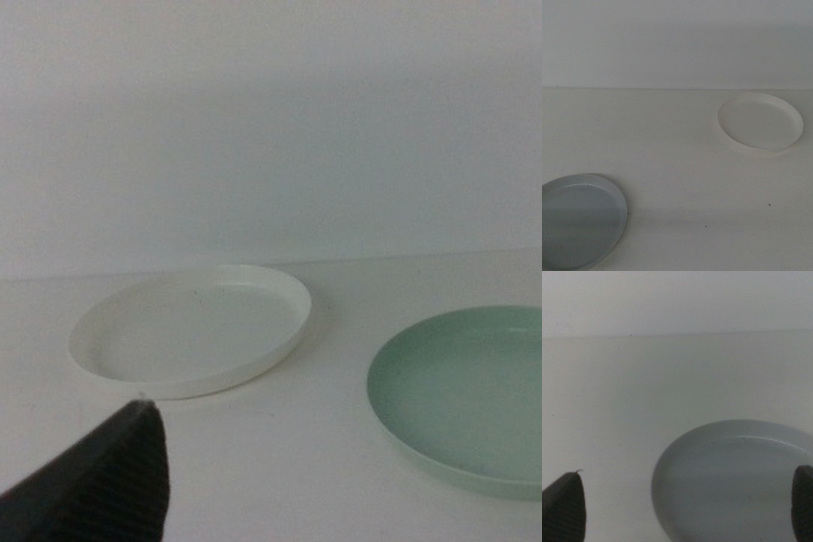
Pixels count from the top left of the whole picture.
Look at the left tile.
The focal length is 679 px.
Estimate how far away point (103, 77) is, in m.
0.58
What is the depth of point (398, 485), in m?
0.37
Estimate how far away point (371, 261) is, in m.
0.64
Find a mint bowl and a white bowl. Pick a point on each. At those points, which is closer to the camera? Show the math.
Mint bowl: pixel (524, 392), depth ≈ 43.1 cm
White bowl: pixel (193, 329), depth ≈ 54.7 cm
Comparison: 43.1 < 54.7
Answer: mint bowl
